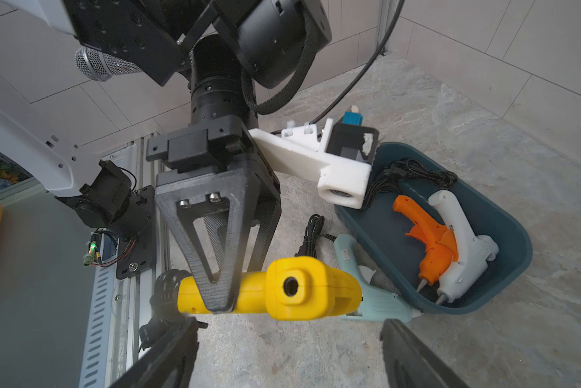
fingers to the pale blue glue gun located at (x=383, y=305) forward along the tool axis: 0.148 m
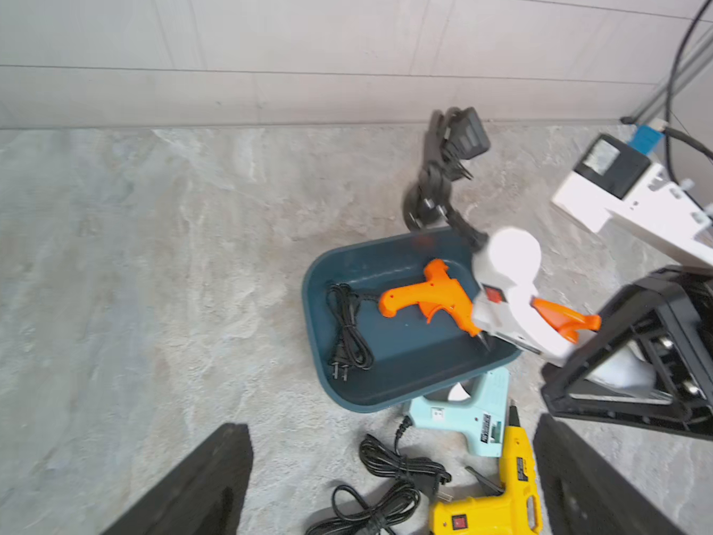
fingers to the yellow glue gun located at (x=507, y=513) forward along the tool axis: 0.132 m
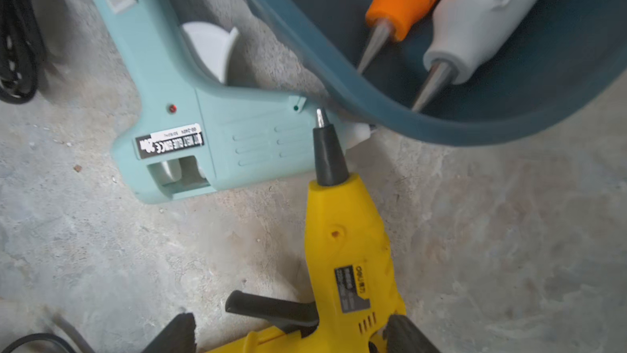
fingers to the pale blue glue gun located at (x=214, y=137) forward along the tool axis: 0.049 m
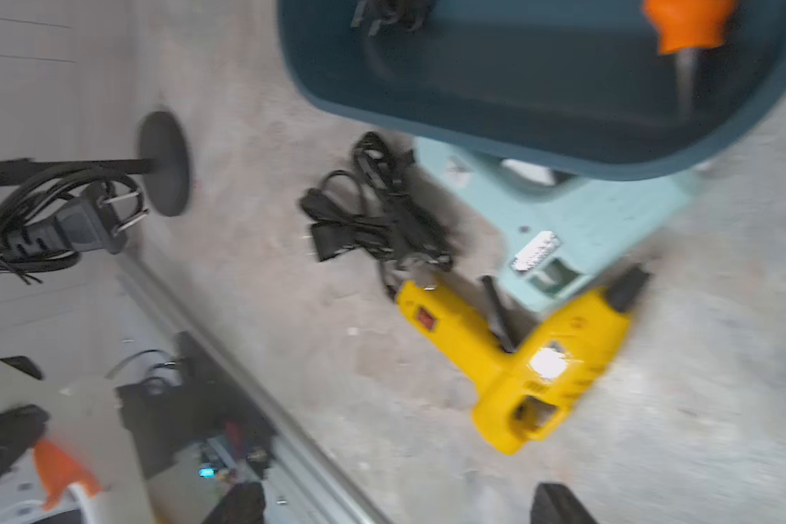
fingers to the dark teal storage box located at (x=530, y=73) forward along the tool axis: 0.191 m
